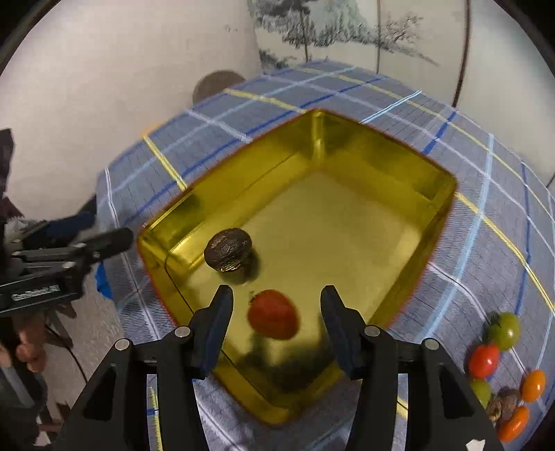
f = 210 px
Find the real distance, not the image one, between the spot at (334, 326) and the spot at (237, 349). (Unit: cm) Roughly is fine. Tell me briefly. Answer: About 9cm, straight-line.
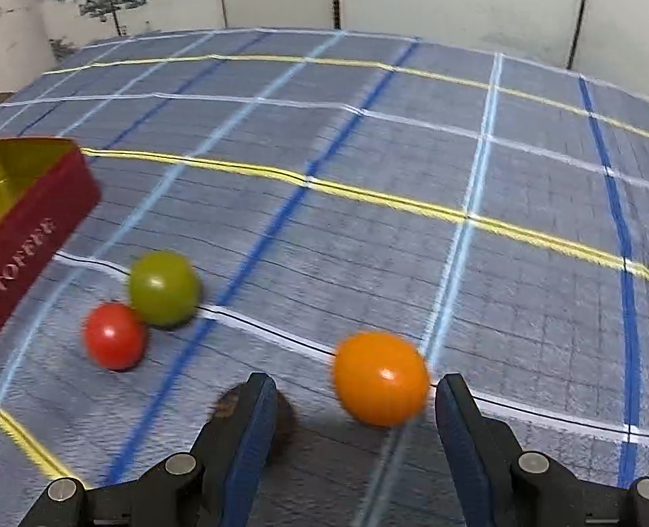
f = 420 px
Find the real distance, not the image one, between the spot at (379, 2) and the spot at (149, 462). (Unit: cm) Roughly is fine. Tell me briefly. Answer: About 87cm, straight-line.
